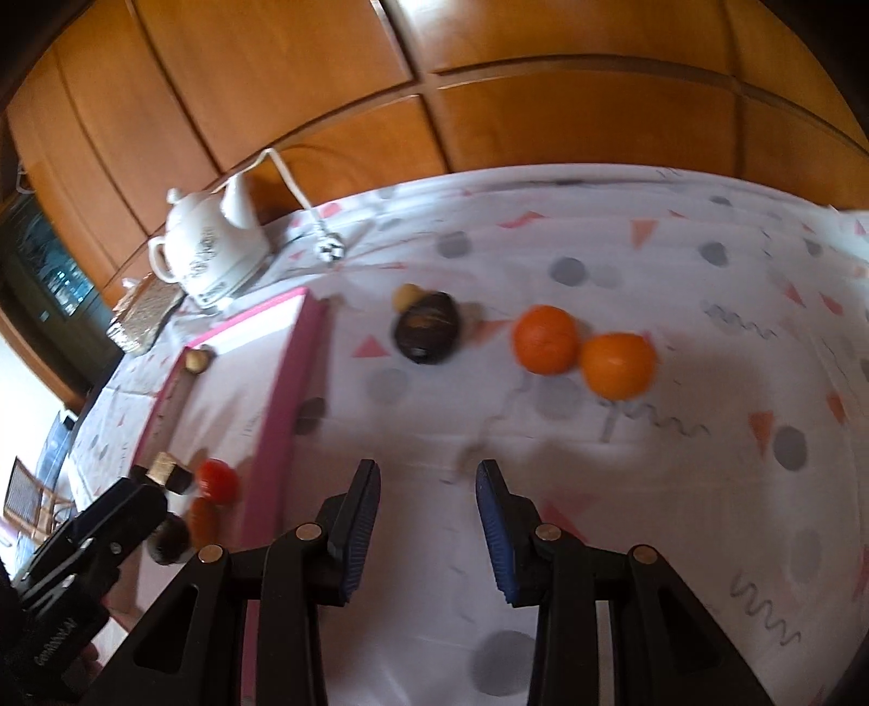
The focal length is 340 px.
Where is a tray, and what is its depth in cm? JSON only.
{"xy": [283, 402], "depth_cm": 20.3}
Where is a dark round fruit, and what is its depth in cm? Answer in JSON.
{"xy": [428, 334], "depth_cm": 20.1}
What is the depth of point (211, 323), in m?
0.385
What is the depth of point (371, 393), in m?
0.211
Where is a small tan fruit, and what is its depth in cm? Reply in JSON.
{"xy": [406, 296], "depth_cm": 23.6}
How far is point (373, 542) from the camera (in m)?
0.150
